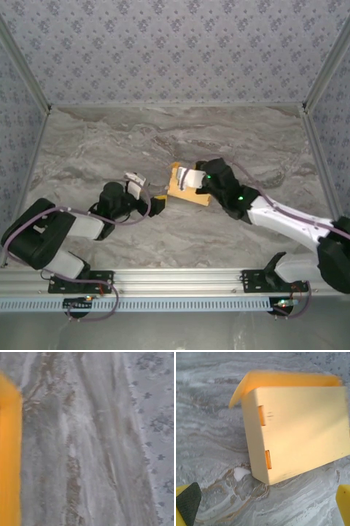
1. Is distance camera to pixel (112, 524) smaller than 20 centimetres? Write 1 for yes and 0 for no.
0
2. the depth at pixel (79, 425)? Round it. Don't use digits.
forty centimetres
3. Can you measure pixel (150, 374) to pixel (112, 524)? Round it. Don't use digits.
twenty-seven centimetres
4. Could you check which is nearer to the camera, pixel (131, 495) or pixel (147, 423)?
pixel (131, 495)
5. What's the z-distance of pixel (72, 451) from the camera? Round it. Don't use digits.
thirty-eight centimetres
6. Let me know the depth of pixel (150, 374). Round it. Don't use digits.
fifty-five centimetres
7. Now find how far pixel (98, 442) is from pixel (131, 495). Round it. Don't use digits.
eleven centimetres
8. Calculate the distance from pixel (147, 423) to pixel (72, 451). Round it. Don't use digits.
twenty-three centimetres
